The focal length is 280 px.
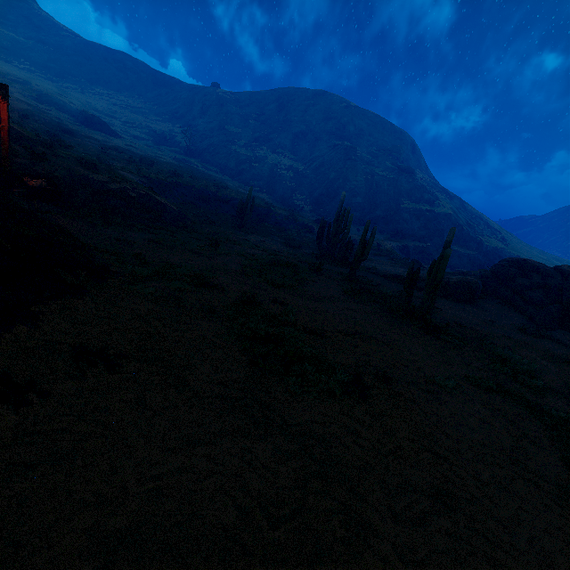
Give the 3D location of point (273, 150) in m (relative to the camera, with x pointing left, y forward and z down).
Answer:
(2.82, 72.25, -33.98)

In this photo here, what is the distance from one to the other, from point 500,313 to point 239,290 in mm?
16102

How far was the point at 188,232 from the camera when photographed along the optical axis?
64.4 ft

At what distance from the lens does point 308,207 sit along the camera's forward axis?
5384 cm

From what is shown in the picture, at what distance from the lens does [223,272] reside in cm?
1191

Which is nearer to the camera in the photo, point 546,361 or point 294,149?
point 546,361

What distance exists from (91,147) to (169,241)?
83.4ft

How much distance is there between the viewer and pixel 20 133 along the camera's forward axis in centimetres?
1731

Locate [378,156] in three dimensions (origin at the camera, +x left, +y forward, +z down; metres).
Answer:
(-23.31, 71.38, -32.23)

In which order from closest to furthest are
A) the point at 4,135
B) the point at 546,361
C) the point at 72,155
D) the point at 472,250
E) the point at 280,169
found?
the point at 546,361 < the point at 4,135 < the point at 72,155 < the point at 472,250 < the point at 280,169

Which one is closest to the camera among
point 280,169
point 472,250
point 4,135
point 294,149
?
point 4,135

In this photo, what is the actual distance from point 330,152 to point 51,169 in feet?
211

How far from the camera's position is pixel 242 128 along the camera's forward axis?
3000 inches

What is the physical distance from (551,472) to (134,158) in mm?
44262

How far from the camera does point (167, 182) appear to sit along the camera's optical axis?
29875mm

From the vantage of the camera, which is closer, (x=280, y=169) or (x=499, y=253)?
(x=499, y=253)

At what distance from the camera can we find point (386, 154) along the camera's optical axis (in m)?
72.6

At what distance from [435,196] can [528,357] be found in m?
60.9

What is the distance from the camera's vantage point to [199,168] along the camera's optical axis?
5522 cm

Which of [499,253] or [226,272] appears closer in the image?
[226,272]

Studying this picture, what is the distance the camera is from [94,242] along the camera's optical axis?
11.4 metres

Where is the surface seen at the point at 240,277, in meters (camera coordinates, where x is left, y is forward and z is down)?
(1.81, 11.71, -0.31)

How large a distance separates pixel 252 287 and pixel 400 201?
53.4 m
